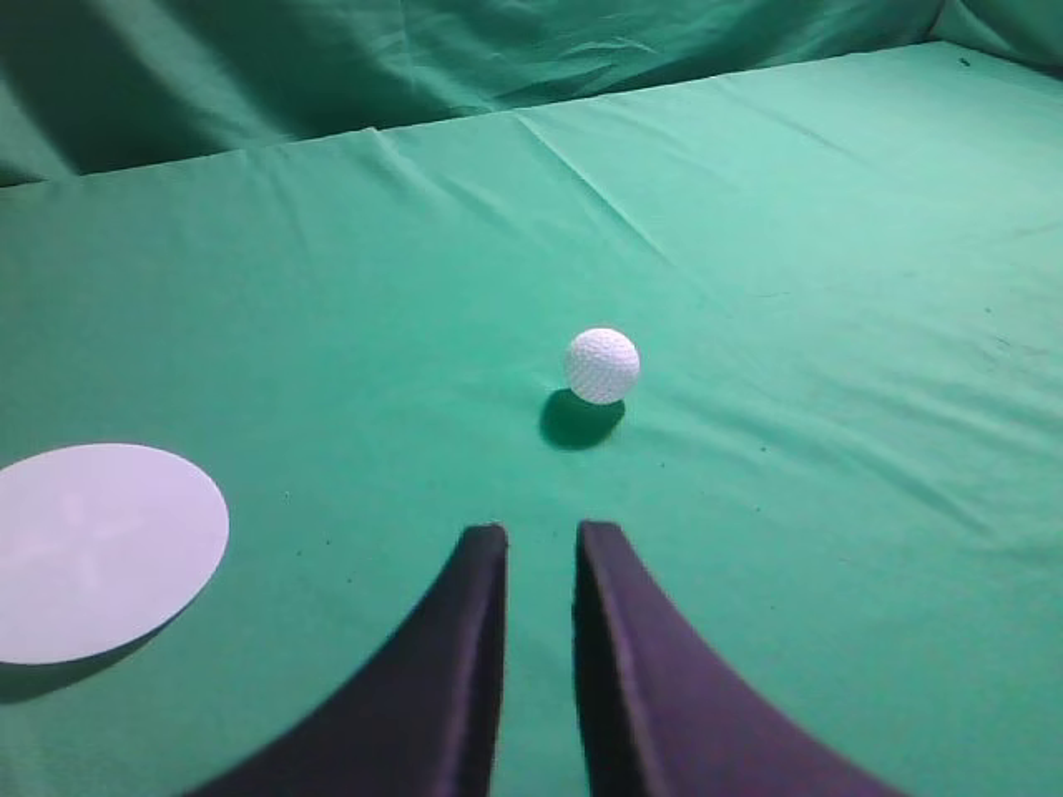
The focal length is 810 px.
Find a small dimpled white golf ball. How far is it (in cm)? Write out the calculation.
Location: (603, 366)
Edges: (565, 366), (640, 366)
Size in the image = 640 - 565 = 75 px
Physical size ≈ 3.8 cm
Depth = focal length × physical size / size in the image = 810 × 3.8 / 75 = 41.0 cm
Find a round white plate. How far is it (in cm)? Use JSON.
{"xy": [112, 530], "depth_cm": 35.7}
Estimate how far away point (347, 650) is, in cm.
32.1
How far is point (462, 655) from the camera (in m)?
0.082
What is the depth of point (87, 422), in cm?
41.9
